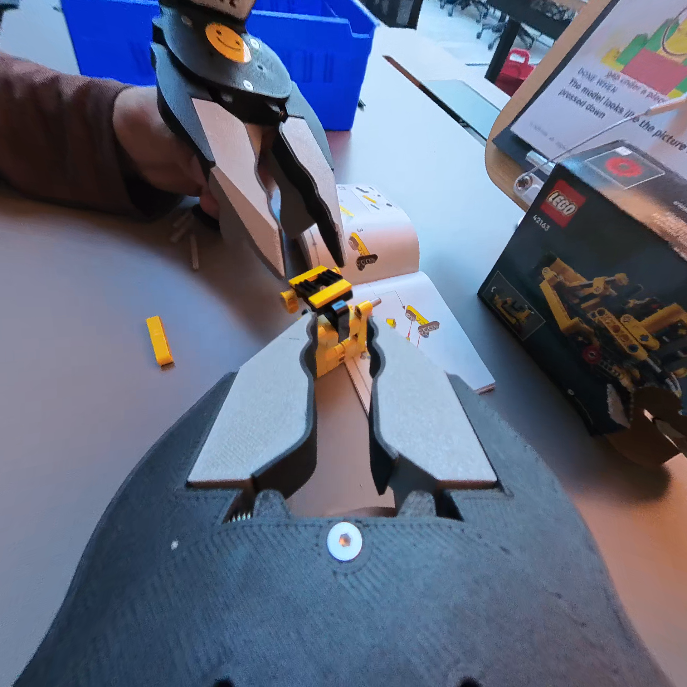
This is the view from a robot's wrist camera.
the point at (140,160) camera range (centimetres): 22.1
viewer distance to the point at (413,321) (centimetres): 23.6
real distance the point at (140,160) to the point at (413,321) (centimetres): 24.7
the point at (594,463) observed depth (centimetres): 19.7
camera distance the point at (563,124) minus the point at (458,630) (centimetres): 18.4
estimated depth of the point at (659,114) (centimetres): 19.1
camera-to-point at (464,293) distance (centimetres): 26.4
